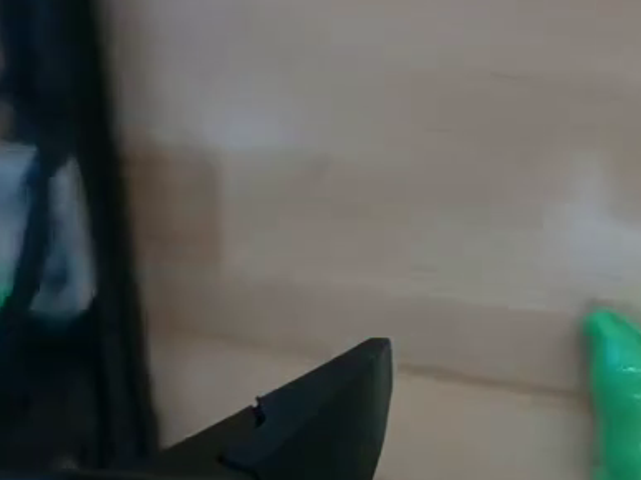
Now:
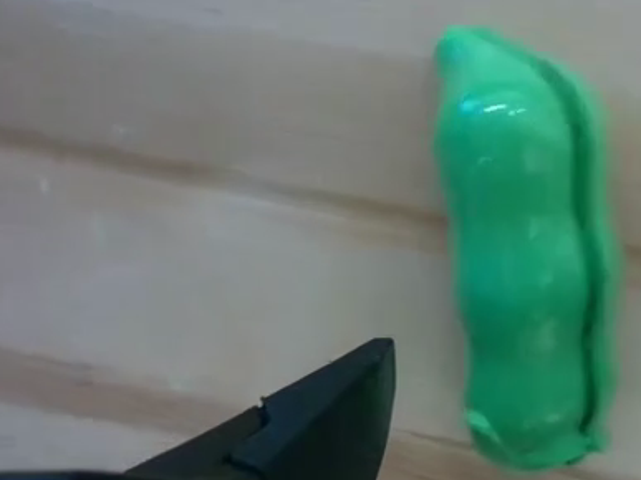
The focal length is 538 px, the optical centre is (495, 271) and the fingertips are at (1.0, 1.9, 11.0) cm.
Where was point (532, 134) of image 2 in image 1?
out of view
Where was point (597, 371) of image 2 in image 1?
out of view
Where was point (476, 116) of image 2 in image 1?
[618, 373]
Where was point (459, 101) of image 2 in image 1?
[608, 363]
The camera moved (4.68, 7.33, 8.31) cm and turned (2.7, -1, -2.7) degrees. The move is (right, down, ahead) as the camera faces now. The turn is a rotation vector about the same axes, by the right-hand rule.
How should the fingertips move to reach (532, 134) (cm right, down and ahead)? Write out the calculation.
In image 1: out of view, so can't triangulate
Estimated depth ≈ 9.8 cm
Right of the camera = (x − centre x) × depth ÷ focal length = (532 − 495) × 9.8 ÷ 538 = 0.7 cm
Down from the camera = (y − centre y) × depth ÷ focal length = (134 − 271) × 9.8 ÷ 538 = -2.5 cm
Offset = (right, down, depth) − fingertips = (0.7, -2.5, 9.8) − (1.0, 1.9, 11.0) = (-0.3, -4.4, -1.2) cm
Between the fingers? no
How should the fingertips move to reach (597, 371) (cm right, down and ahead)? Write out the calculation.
In image 1: out of view, so can't triangulate
Estimated depth ≈ 12.5 cm
Right of the camera = (x − centre x) × depth ÷ focal length = (597 − 495) × 12.5 ÷ 538 = 2.4 cm
Down from the camera = (y − centre y) × depth ÷ focal length = (371 − 271) × 12.5 ÷ 538 = 2.3 cm
Offset = (right, down, depth) − fingertips = (2.4, 2.3, 12.5) − (1.0, 1.9, 11.0) = (1.4, 0.4, 1.5) cm
Between the fingers? maybe
